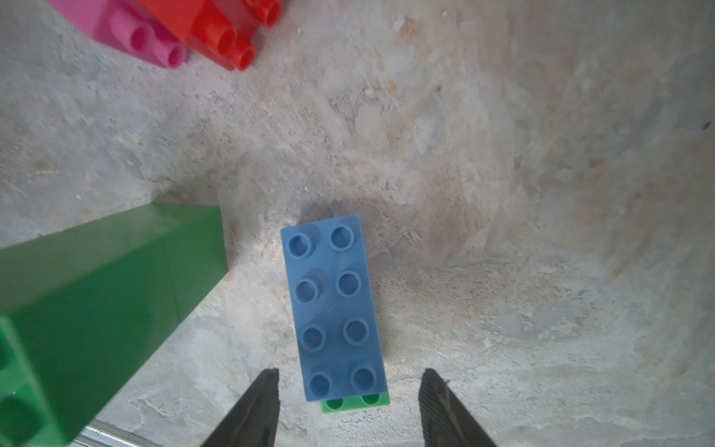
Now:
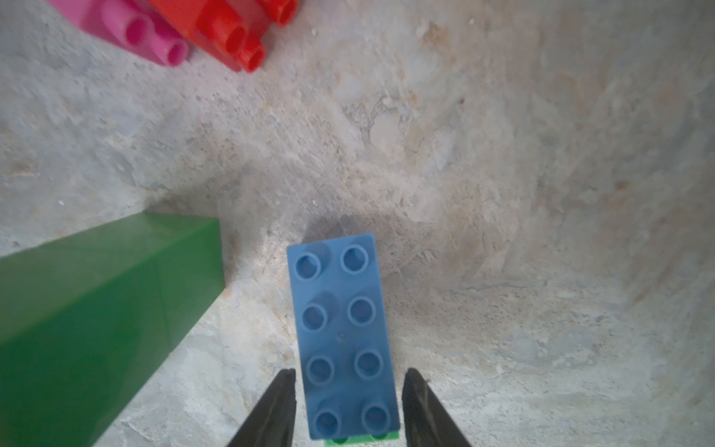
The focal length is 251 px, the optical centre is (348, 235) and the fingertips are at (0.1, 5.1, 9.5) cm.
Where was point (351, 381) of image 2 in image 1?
[340, 347]
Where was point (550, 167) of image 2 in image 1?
[526, 148]
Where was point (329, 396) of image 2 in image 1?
[321, 361]
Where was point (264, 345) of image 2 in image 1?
[265, 325]
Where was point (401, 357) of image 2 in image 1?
[393, 333]
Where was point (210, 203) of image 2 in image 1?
[212, 192]
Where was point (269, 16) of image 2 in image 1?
[257, 19]
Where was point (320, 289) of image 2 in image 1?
[311, 266]
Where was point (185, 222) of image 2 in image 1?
[189, 210]
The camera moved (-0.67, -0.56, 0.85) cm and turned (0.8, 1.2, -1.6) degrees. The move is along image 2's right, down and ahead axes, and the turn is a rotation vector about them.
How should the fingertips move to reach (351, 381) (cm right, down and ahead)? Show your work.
Match in image 1: (340, 347)
Lens distortion: small
With the camera's turn undone = (340, 347) rotated by (-0.8, -1.2, 1.6) degrees = (331, 351)
Shift in y = 351 - 381 = -30 px
Pixels from centre = 351 - 235 = 116 px
Depth = (focal length × move down - pixels from centre × move ahead) / shift = (251 × (-0.56) - 116 × 0.85) / (-30) = (-140.56 - 98.6) / (-30) = -239.16 / (-30) = 8.0 cm
Right of the camera ≈ 0.1 cm
Down from the camera ≈ 4.3 cm
Offset = (right, down, depth) - fingertips = (0.1, 4.3, 8.0) - (0.1, 5.1, 9.5) = (0.0, -0.8, -1.5) cm
Is that point where the fingertips would close? maybe
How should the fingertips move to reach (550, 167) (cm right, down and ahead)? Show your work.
Match in image 1: (526, 148)
Lens distortion: small
With the camera's turn undone = (526, 148) rotated by (-0.8, -1.2, 1.6) degrees = (520, 158)
Shift in x = 520 - 550 = -30 px
Pixels from centre = 520 - 348 = 172 px
Depth = (focal length × move right - pixels from centre × move ahead) / shift = (251 × (-0.67) - 172 × 0.85) / (-30) = (-168.17 - 146.2) / (-30) = -314.37 / (-30) = 10.5 cm
Right of the camera ≈ 8.5 cm
Down from the camera ≈ -2.7 cm
Offset = (right, down, depth) - fingertips = (8.5, -2.7, 10.5) - (0.1, 5.1, 9.5) = (8.4, -7.8, 1.0) cm
Is that point where the fingertips would close? no
